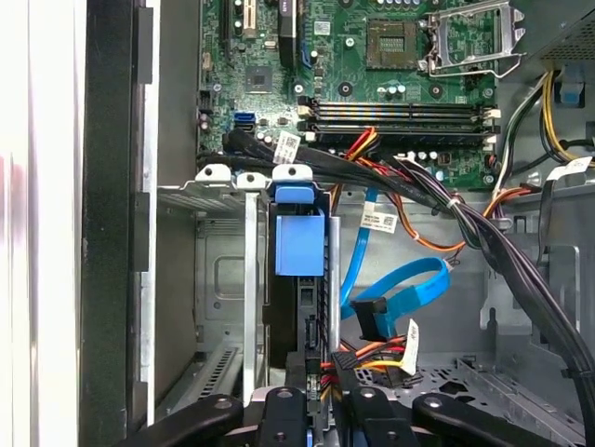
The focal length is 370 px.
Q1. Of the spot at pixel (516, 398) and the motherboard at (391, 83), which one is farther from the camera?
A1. The motherboard at (391, 83) is more distant.

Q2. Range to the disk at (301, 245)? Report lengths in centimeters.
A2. That's 16.0 centimeters.

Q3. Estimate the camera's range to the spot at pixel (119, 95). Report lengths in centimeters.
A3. Around 14.3 centimeters.

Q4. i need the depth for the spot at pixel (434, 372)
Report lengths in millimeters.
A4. 294 millimeters from the camera.

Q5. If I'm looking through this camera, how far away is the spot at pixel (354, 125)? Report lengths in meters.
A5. Estimated at 0.297 meters.

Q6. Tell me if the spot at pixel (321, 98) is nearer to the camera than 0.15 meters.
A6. No

